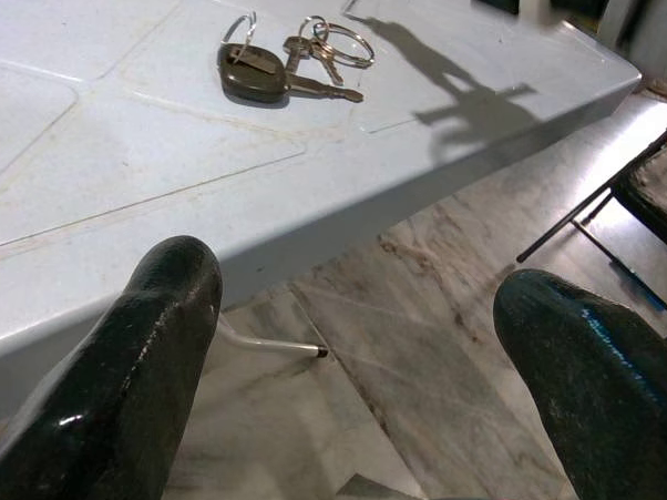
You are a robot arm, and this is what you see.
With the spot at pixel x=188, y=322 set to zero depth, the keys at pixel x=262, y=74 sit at 141 mm.
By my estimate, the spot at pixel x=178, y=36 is 236 mm from the camera.
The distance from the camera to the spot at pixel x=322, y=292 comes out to 1042 mm.
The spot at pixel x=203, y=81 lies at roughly 217 mm from the camera.
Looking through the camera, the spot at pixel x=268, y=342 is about 884 mm away.
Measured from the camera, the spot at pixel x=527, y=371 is 90 mm away.
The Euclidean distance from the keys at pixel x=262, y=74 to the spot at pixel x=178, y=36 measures 56 mm.
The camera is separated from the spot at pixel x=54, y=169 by 158 mm.
